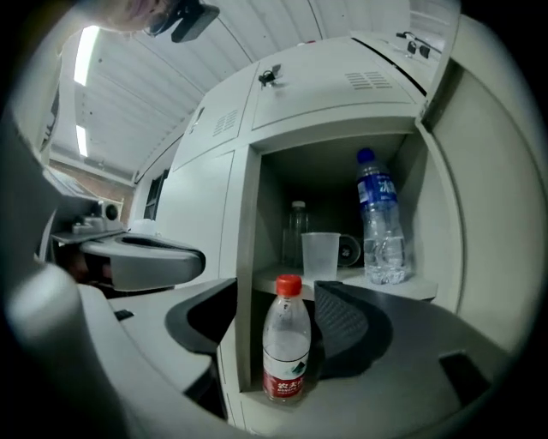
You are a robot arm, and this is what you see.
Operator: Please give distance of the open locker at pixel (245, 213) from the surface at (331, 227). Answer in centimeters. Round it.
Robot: Around 29 centimeters.
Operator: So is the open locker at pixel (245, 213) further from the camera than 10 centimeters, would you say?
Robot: yes
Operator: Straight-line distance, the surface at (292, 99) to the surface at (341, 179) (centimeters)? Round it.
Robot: Estimated: 22 centimeters.
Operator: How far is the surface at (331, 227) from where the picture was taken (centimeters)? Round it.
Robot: Approximately 37 centimeters.
